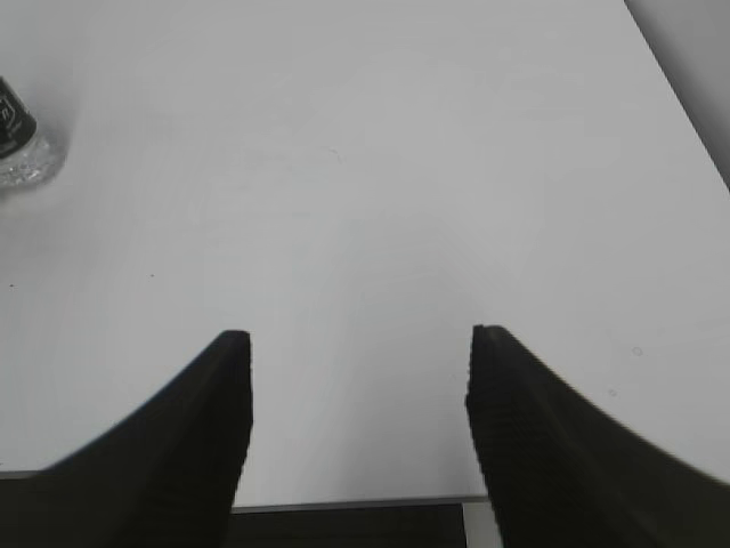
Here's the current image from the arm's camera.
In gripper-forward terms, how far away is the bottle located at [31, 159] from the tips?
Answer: 0.345m.
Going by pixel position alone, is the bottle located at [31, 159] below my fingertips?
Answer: No.
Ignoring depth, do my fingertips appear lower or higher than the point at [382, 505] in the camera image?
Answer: Higher.
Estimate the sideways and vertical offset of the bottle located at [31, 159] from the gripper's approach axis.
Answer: 0.255m left / 0.044m down.
